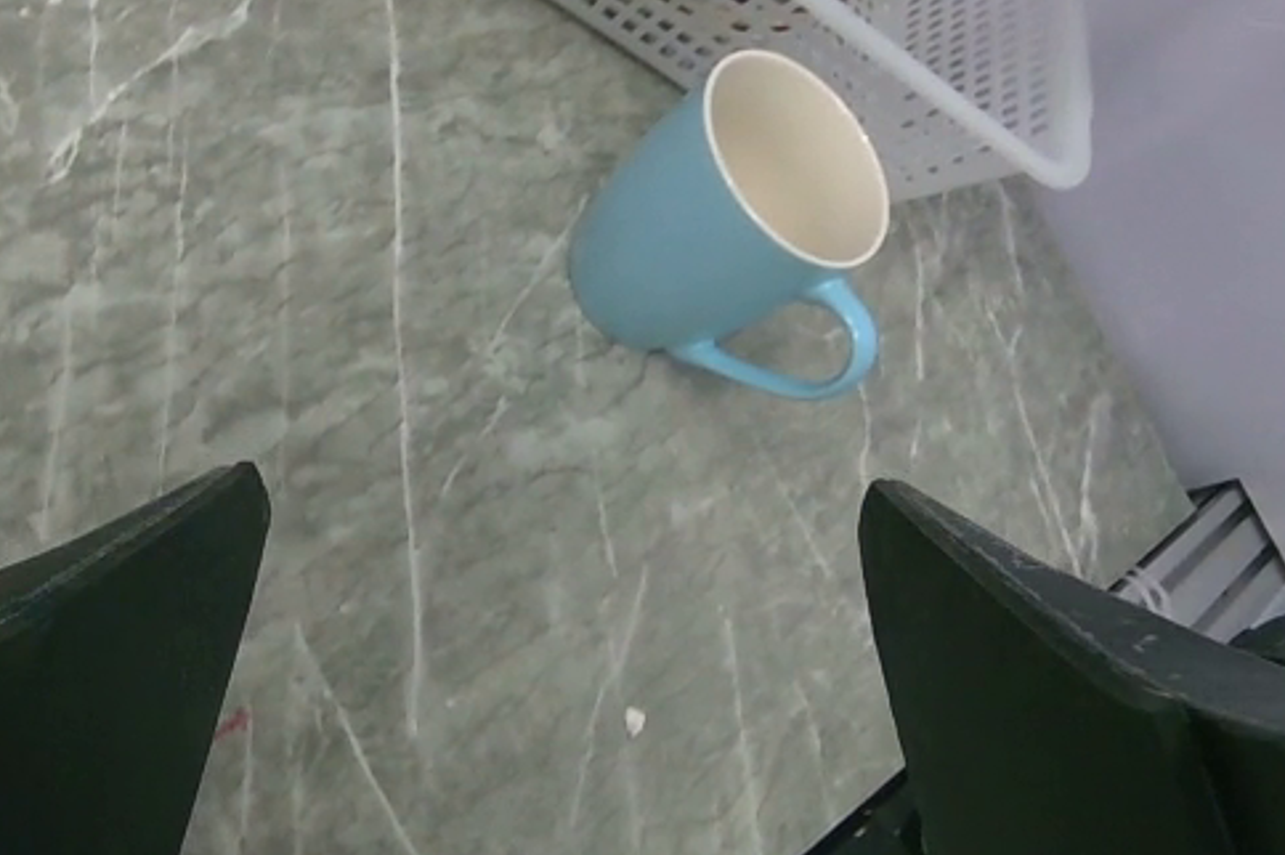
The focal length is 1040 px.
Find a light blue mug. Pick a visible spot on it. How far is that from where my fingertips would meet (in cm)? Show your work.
Where the fingertips would meet: pixel (557, 499), depth ≈ 14.9 cm
Light blue mug: pixel (665, 248), depth ≈ 35.5 cm
Forward = object depth − fingertip depth = 35.5 − 14.9 = 20.6 cm
Right of the fingertips ≈ 2.8 cm
Down from the fingertips ≈ -6.1 cm
Total distance = √(forward² + right² + down²) = √(20.6² + 2.8² + (-6.1)²) = 21.7 cm
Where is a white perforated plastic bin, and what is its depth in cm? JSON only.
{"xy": [959, 49], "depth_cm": 55.3}
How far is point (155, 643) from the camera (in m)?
0.115
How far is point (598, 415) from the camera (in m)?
0.394
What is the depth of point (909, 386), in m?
0.504
